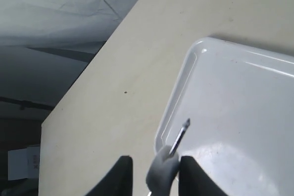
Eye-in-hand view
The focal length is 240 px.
How far forward of the tool tip is the tray seen at (247,124), along the tool axis? Report lengths in centimeters. Just the number. Answer: 14.7
State whether the tray seen at (247,124) appears left or right of the gripper. Answer: right
